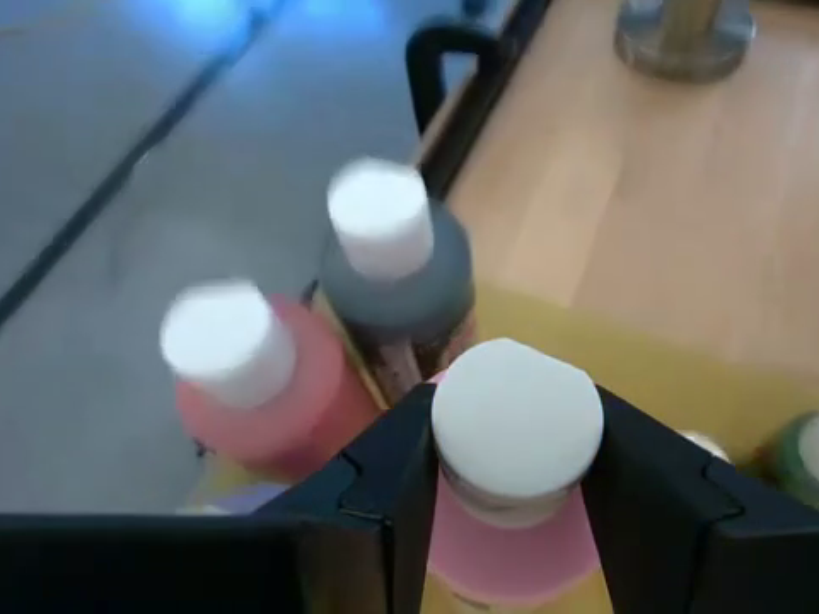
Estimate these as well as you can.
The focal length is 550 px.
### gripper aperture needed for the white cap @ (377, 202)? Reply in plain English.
Best guess: 2.6 cm.

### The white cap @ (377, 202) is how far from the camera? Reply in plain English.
Roughly 14.9 cm from the viewpoint.

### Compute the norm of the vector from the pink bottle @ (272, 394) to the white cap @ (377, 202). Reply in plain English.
Around 5.9 cm, point to point.

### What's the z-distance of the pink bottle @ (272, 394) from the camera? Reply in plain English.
About 14.7 cm.

